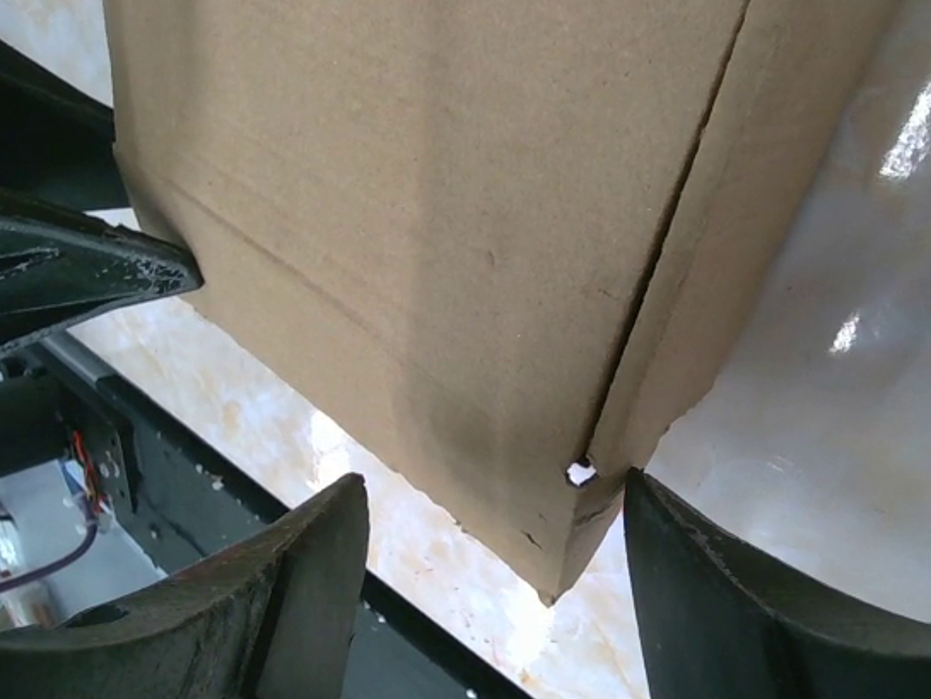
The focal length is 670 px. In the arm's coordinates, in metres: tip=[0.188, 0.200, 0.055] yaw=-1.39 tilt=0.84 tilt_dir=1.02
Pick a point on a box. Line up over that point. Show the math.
Box: pixel (485, 209)
Going straight down, the gripper lands at: (497, 486)
Error right in the picture ≈ 0.006 m
Error up in the picture ≈ 0.060 m
Picture right, in the arm's axes = (cos(yaw), sin(yaw)) = (cos(-1.39), sin(-1.39)) = (0.180, -0.984)
Picture up, in the arm's axes = (-sin(yaw), cos(yaw)) = (0.984, 0.180)
Move = error right · picture right + error up · picture up = 0.006 · (0.180, -0.984) + 0.060 · (0.984, 0.180) = (0.060, 0.005) m
Target = tip + move = (0.188, 0.200) + (0.060, 0.005) = (0.248, 0.205) m
Length of the move = √(0.060² + 0.005²) = 0.060 m
Already lined up (within 0.02 m)? 0.060 ≥ 0.02, so no
